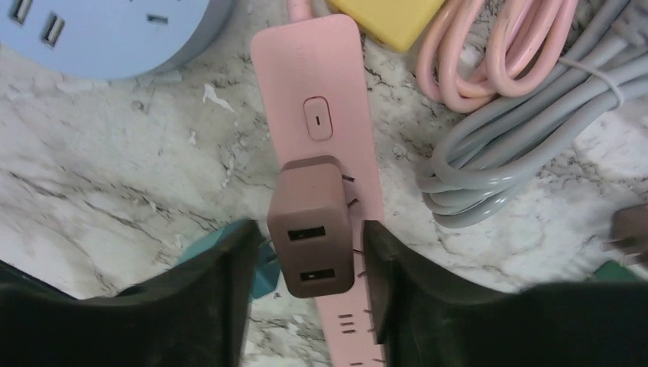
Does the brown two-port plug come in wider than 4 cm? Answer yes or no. No
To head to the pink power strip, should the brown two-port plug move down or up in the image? Up
